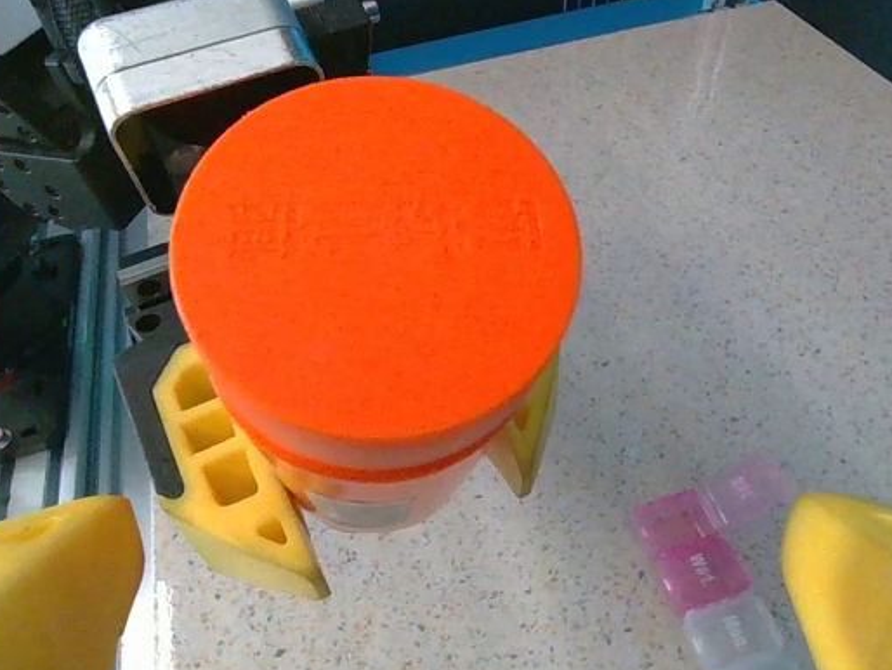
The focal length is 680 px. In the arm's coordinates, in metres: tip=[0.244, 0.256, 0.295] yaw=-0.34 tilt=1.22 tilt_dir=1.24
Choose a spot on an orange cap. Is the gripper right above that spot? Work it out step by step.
Orange cap: at (375, 266)
Where the gripper would land: (460, 530)
Offset right in the image ~ -0.009 m
Offset up in the image ~ 0.016 m
Image right, in the arm's axes = (cos(yaw), sin(yaw)) = (cos(-0.34), sin(-0.34)) = (0.943, -0.333)
Image up, in the arm's axes = (-sin(yaw), cos(yaw)) = (0.333, 0.943)
Move = offset right * image right + offset up * image up = -0.009 * (0.943, -0.333) + 0.016 * (0.333, 0.943) = (-0.003, 0.018) m
Target = tip + move = (0.244, 0.256) + (-0.003, 0.018) = (0.241, 0.274) m
Length of the move = sqrt((-0.003)**2 + 0.018**2) = 0.018 m
Lined up (within 0.02 m)? 0.018 < 0.02, so yes
